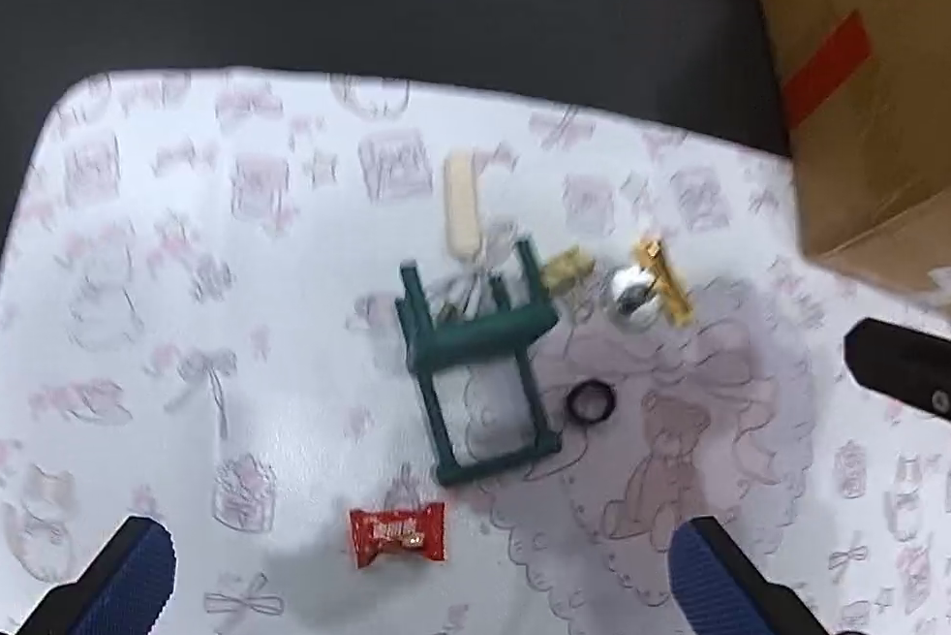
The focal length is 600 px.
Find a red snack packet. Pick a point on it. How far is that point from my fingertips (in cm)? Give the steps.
Where the fingertips would meet: pixel (420, 503), depth: about 13.1 cm
Red snack packet: pixel (394, 528), depth: about 27.4 cm
Ahead = object depth - fingertip depth = 27.4 - 13.1 = 14.3 cm
Right of the fingertips: about -1.3 cm
Down from the fingertips: about 5.1 cm
Total distance = sqrt(ahead^2 + right^2 + down^2) = sqrt(14.3^2 + (-1.3)^2 + 5.1^2) = 15.2 cm
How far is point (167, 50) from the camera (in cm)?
32.5
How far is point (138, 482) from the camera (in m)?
0.28
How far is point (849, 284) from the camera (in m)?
0.34
